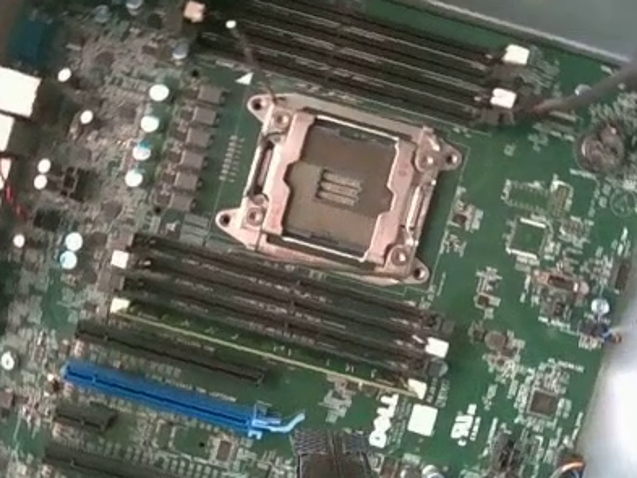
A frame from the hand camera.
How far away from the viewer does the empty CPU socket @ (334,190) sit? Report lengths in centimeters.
30.0 centimeters
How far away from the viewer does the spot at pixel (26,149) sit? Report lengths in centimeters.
28.7 centimeters
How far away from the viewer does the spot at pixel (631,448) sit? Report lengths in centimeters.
32.2 centimeters
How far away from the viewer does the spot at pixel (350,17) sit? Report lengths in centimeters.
29.7 centimeters
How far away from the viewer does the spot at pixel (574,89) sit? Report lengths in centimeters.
30.6 centimeters
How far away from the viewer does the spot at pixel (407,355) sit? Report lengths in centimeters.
30.0 centimeters
